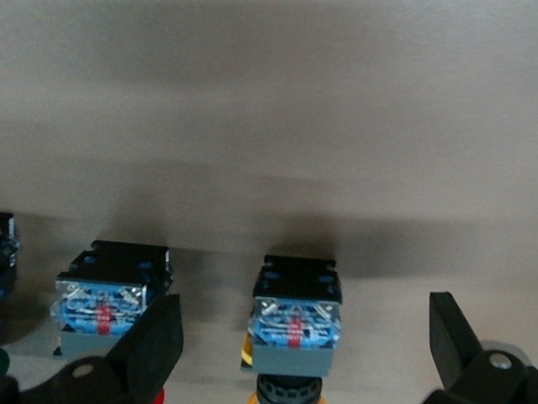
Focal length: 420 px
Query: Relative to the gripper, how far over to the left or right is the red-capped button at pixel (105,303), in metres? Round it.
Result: Should be 0.08 meters left.
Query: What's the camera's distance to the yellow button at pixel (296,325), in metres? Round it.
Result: Close to 0.17 meters.
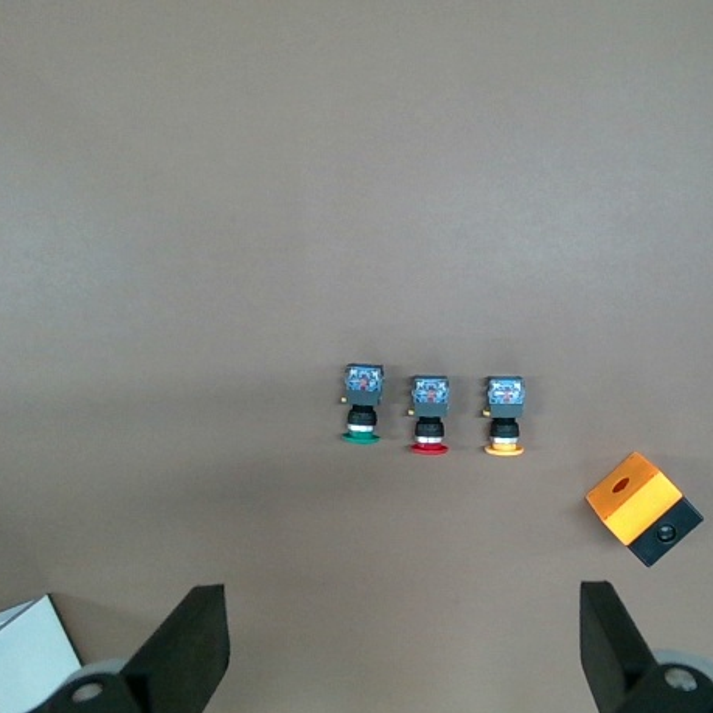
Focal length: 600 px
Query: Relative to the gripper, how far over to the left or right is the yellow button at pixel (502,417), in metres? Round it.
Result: Should be 0.07 meters right.
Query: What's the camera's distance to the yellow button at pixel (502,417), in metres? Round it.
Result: Close to 0.60 meters.
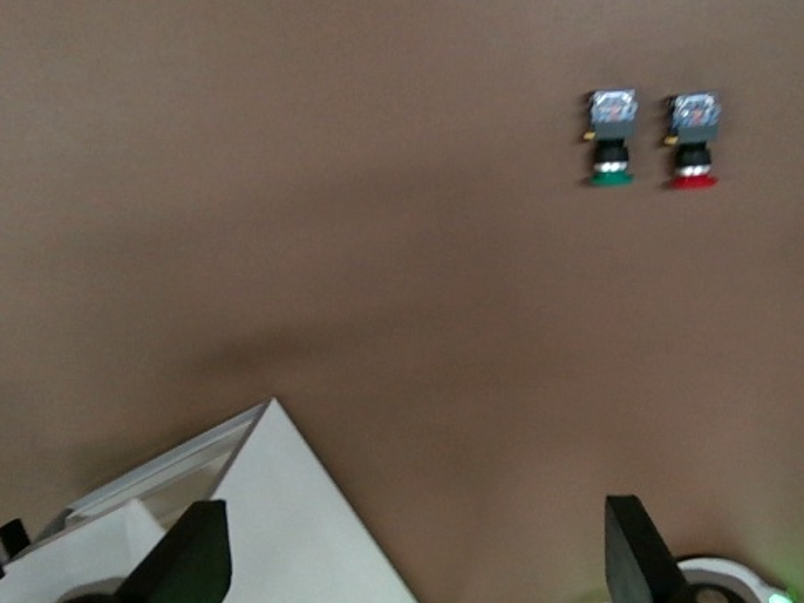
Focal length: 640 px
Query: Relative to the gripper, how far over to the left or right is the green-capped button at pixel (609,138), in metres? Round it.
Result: Should be 0.14 meters right.
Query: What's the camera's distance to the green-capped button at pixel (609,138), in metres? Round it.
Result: Close to 0.53 meters.
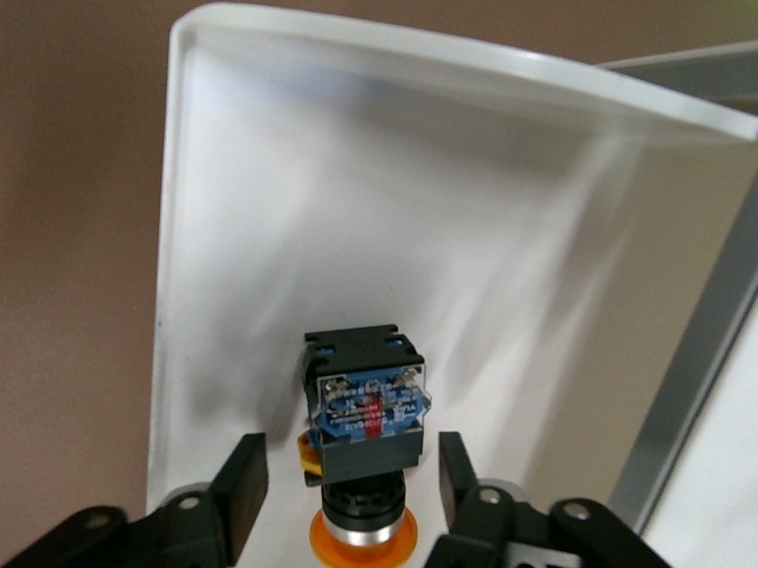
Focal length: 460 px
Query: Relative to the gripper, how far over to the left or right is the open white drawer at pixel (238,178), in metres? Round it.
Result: Should be 0.03 meters left.
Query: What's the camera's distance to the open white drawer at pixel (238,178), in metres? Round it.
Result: Close to 0.14 meters.
